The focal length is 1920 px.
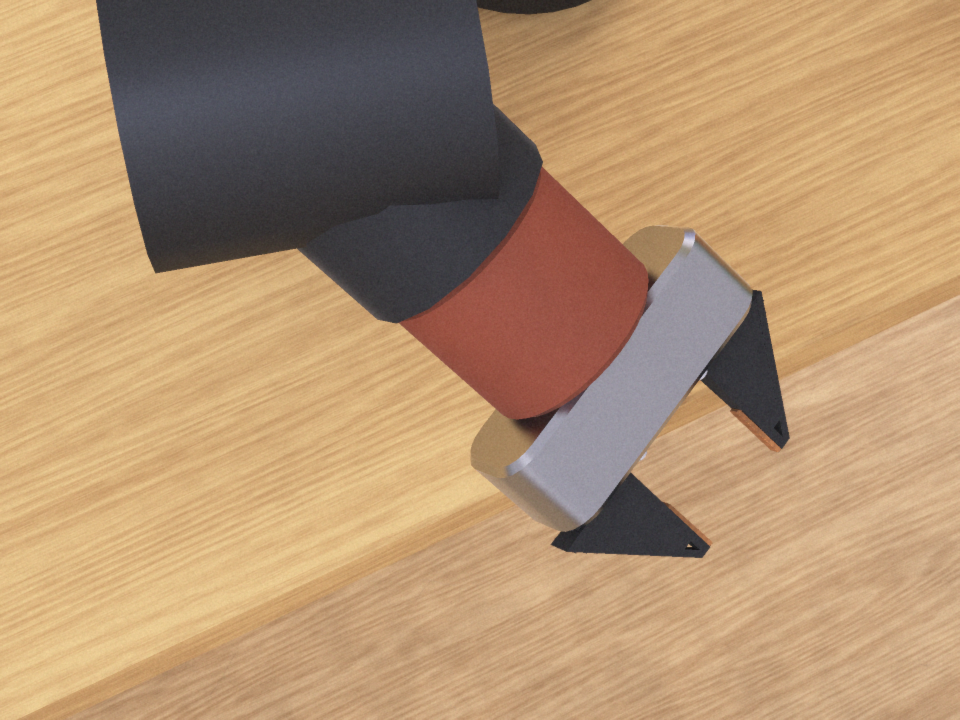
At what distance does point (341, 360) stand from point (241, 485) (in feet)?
0.224

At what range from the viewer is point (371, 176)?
1.831 feet

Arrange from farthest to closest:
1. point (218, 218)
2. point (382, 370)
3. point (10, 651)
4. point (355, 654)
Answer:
point (355, 654) > point (382, 370) > point (10, 651) > point (218, 218)

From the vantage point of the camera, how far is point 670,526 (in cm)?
65.4

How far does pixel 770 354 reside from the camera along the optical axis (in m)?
0.662

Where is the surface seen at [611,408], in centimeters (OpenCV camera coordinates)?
(4.2, 1.6, 61.9)

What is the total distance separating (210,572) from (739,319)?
0.832 feet

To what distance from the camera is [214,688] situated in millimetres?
1658

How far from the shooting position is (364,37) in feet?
1.785

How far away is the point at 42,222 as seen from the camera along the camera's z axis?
2.727 ft

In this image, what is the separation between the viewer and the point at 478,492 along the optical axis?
0.782 metres

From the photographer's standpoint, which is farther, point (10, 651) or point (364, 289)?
point (10, 651)

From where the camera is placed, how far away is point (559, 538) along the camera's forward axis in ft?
2.120

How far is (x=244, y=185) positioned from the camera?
0.550 m

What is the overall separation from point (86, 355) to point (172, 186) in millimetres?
274

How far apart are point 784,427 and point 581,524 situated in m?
0.092

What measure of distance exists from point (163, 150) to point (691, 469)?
4.096ft

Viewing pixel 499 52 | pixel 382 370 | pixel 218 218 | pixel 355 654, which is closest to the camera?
pixel 218 218

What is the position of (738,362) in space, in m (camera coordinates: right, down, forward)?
(0.088, 0.001, 0.656)

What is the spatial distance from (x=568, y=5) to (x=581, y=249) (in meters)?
0.301

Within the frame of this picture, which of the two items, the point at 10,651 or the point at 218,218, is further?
the point at 10,651

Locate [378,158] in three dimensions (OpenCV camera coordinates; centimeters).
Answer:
(-2.9, -5.8, 55.4)

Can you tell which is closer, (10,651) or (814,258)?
(10,651)
